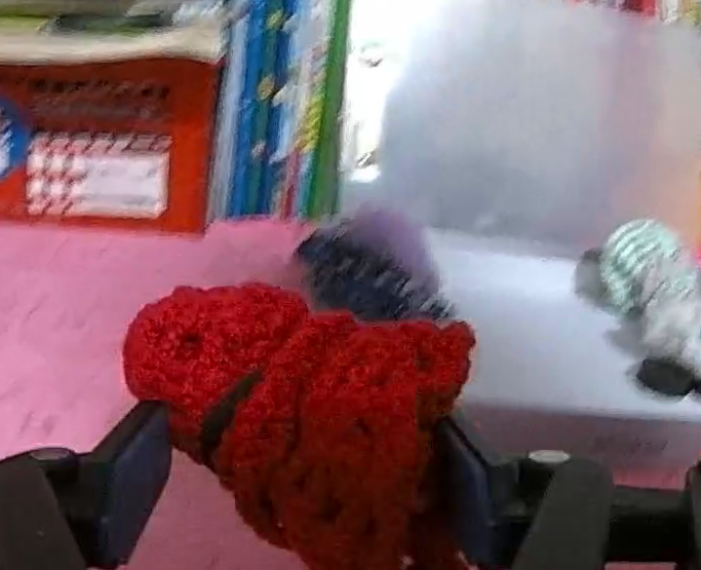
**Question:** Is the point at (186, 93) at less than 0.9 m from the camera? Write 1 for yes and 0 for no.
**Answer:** 1

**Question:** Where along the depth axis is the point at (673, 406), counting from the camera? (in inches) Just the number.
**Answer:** 16

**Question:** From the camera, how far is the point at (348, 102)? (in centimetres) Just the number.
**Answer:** 56

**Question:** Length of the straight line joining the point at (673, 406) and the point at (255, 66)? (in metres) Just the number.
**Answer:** 0.37

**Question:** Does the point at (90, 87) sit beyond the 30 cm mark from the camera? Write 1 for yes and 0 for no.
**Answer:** 1

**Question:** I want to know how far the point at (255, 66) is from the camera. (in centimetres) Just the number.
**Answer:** 55

